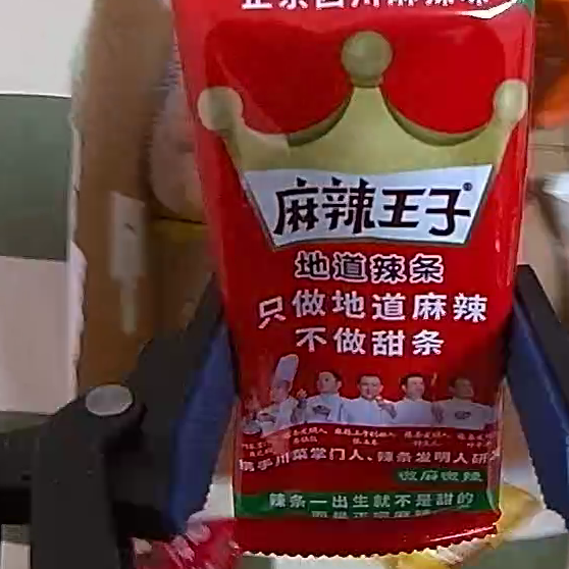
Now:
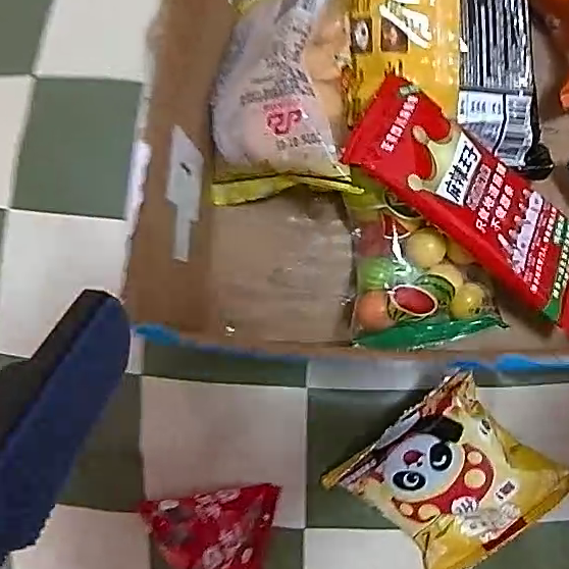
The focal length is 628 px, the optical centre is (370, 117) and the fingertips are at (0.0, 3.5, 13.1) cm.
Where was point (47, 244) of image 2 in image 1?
out of view
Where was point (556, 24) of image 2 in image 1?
[537, 29]
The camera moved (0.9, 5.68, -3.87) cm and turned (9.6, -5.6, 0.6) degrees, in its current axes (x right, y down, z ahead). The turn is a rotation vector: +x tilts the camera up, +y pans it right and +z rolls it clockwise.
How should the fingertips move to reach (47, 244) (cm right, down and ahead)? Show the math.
Same point in image 1: out of view, so can't triangulate
Estimated depth ≈ 27.9 cm
Right of the camera ≈ -16.1 cm
Down from the camera ≈ 6.3 cm
From the fingertips = (right, down, depth) - fingertips = (-16.1, 6.3, 27.9) - (0.0, 3.5, 13.1) = (-16.1, 2.8, 14.8) cm
Would the fingertips close on that exact spot? no
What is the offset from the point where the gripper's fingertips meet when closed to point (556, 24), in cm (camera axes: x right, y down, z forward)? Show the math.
Same point in image 1: (537, 29)
Lens distortion: small
Without the rotation = (537, 29) rotated by (-9.6, 5.6, -0.6) degrees = (602, 132)
Parallax in y = 132 - 24 = 108 px
Pixels from centre = 132 - 117 = 15 px
Depth = (focal length * move down - pixels from centre * move ahead) / parallax = (628 * 5.68 - 15 * (-3.87)) / 108 = (3567.04 - (-58.05)) / 108 = 3625.09 / 108 = 33.6 cm
Right of the camera ≈ 10.3 cm
Down from the camera ≈ -5.1 cm
From the fingertips = (right, down, depth) - fingertips = (10.3, -5.1, 33.6) - (0.0, 3.5, 13.1) = (10.3, -8.6, 20.5) cm
Would the fingertips close on that exact spot? no
